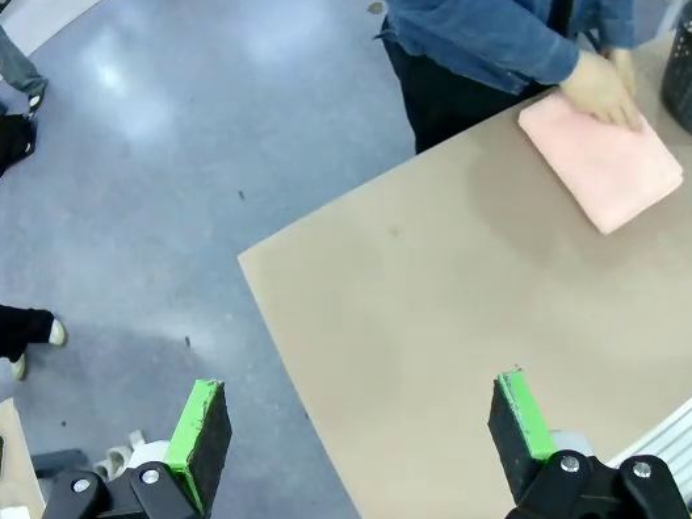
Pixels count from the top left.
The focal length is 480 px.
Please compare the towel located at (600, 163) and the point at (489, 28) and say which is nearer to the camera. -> the point at (489, 28)
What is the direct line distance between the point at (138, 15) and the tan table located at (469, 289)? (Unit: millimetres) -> 2760mm
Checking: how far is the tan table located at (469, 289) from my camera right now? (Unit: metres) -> 0.728m
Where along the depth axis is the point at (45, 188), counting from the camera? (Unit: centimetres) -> 216.7cm
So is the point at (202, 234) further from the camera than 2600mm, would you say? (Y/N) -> N
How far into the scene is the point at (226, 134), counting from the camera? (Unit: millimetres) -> 2004mm
